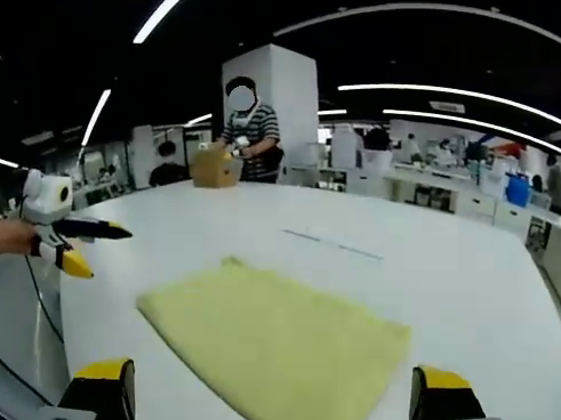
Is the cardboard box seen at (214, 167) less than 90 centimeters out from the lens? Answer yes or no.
no
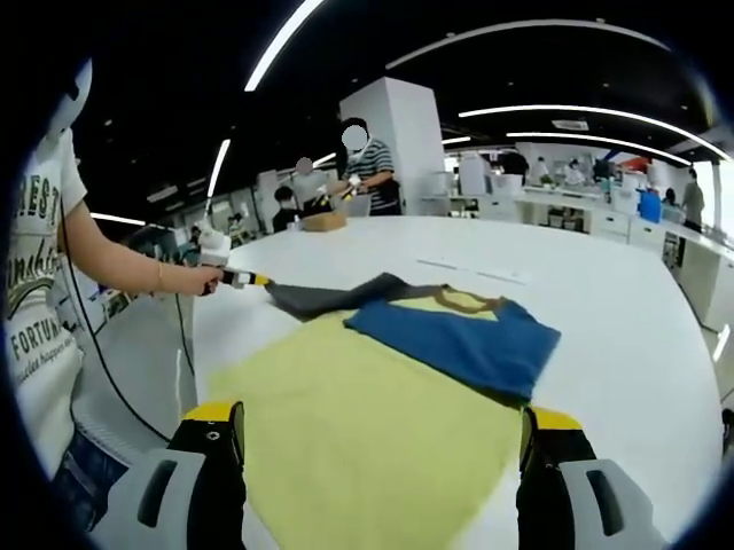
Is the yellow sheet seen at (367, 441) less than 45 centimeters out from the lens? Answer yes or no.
yes
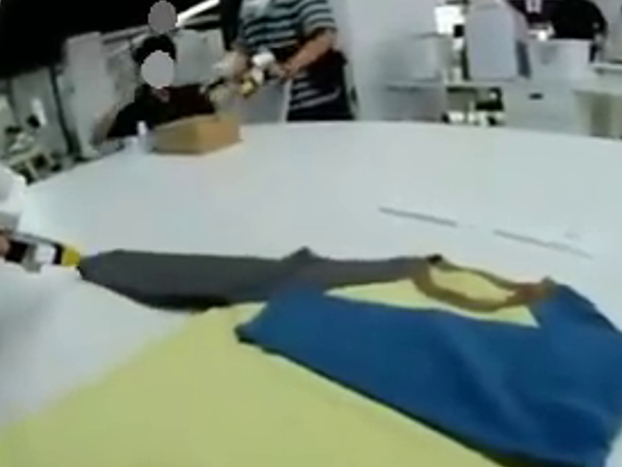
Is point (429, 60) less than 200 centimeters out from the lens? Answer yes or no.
no
